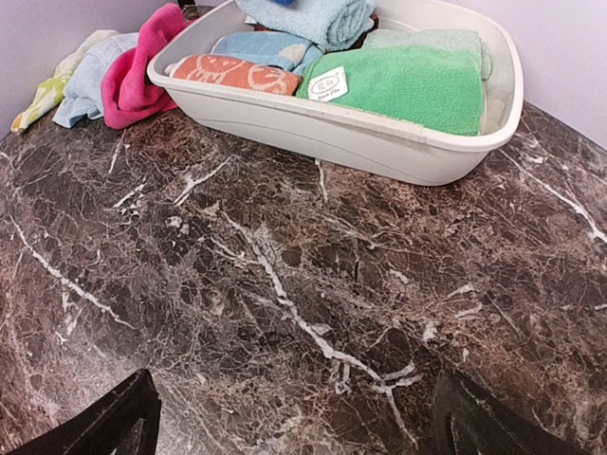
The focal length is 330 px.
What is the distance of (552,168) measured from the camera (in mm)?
261

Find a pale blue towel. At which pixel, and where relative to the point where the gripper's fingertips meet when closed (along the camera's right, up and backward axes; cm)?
[318, 19], offset (2.3, 26.2, -18.7)

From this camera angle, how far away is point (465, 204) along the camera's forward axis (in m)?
0.251

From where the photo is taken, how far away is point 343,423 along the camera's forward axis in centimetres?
17.9

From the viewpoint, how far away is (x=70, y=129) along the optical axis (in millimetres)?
385

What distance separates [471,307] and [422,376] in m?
0.062

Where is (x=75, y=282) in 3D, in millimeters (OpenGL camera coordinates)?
(-203, -50, -252)

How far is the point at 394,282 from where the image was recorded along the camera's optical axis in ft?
0.737

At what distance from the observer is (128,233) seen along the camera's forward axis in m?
0.273

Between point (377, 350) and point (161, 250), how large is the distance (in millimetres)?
187

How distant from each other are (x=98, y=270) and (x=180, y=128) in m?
0.180

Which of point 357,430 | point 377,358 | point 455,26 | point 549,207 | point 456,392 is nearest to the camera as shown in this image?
point 456,392

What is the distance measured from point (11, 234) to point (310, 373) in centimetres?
38.1

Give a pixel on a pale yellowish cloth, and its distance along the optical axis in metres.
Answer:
(38, 100), 0.443 metres

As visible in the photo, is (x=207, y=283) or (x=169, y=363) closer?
(x=169, y=363)

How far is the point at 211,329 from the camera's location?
22.0 centimetres

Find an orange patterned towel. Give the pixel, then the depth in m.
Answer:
[229, 75], 0.272 m

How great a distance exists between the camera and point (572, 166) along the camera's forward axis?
260mm

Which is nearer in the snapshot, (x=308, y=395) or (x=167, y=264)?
(x=308, y=395)

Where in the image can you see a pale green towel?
(432, 39)

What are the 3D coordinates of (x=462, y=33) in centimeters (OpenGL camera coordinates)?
(18.3, 21.3, -27.9)
